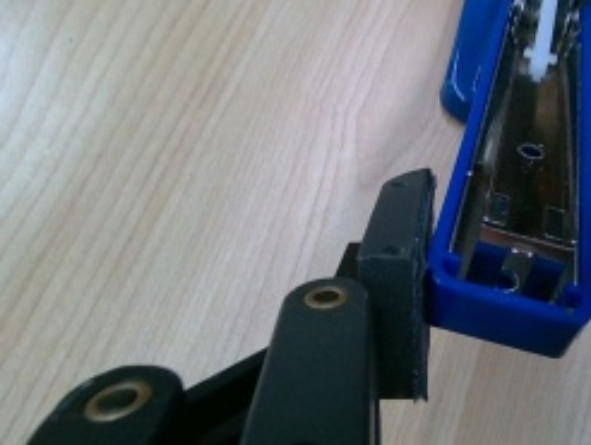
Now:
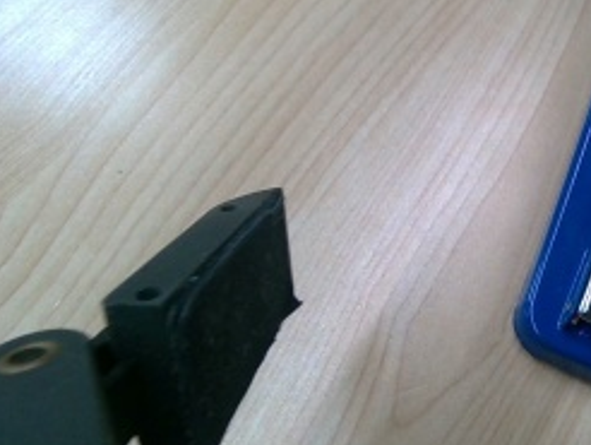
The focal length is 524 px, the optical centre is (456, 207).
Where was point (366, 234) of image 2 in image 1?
[310, 55]
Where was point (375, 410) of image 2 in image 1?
[346, 177]
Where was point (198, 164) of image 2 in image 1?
[144, 22]
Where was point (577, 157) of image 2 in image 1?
out of view
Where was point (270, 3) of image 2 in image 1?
out of view
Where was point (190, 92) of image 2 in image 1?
out of view
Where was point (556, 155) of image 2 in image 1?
out of view
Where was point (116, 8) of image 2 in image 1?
out of view
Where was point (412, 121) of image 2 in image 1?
out of view
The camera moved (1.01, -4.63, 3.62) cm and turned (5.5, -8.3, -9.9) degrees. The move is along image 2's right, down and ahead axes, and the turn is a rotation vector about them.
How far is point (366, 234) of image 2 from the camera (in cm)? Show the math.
Match in image 1: (310, 55)
Lens distortion: small
Without the rotation = (310, 55) rotated by (-5.5, 8.3, 9.9) degrees = (414, 96)
Disparity in y = 96 − 234 = -138 px
Pixels from centre = 96 − 207 = -111 px
Depth = (focal length × move down − pixels from centre × move ahead) / disparity = (524 × (-4.63) − (-111) × 3.62) / (-138) = (-2426.12 − (-401.82)) / (-138) = -2024.3 / (-138) = 14.7 cm
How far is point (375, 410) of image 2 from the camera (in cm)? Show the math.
Match in image 1: (346, 177)
Lens distortion: small
Without the rotation = (346, 177) rotated by (-5.5, 8.3, 9.9) degrees = (426, 216)
Disparity in y = 216 − 410 = -194 px
Pixels from centre = 216 − 207 = 9 px
Depth = (focal length × move down − pixels from centre × move ahead) / disparity = (524 × (-4.63) − 9 × 3.62) / (-194) = (-2426.12 − 32.58) / (-194) = -2458.7 / (-194) = 12.7 cm
